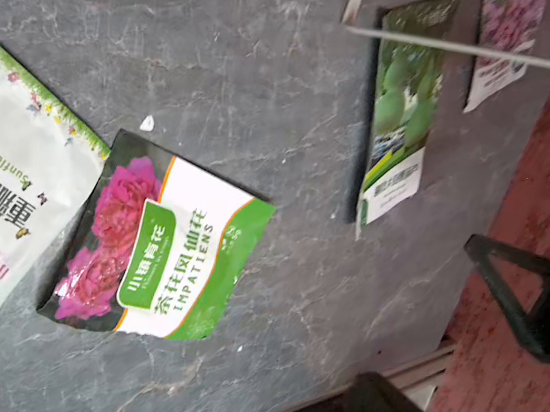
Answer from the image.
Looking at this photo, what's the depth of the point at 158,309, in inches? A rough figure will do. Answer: 12 inches
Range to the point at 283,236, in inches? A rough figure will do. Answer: 15 inches
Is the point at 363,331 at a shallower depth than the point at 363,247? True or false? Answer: false
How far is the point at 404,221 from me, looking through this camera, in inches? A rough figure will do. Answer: 21 inches
